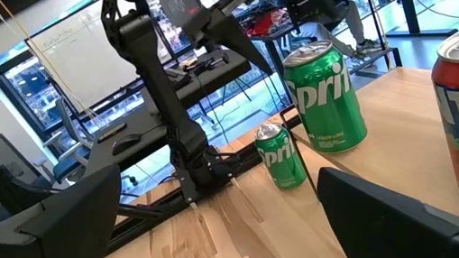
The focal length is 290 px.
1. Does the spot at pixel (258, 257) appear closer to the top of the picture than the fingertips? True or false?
false
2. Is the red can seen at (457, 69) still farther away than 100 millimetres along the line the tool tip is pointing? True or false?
false
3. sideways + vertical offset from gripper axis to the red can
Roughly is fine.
right 143 millimetres, up 27 millimetres
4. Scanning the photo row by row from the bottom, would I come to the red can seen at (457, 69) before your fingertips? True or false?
false
